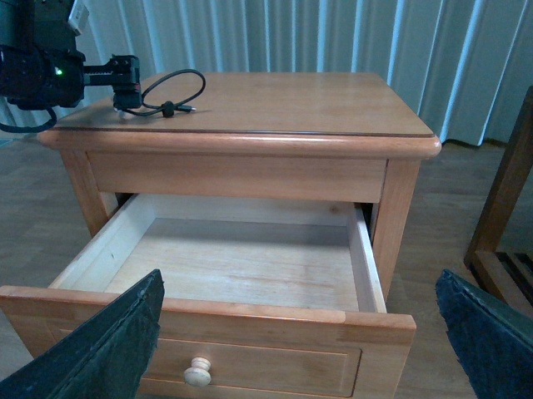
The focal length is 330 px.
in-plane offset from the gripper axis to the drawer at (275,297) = right: 0.2 centimeters, then down: 24.7 centimeters
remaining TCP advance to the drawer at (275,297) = 23.2 centimeters
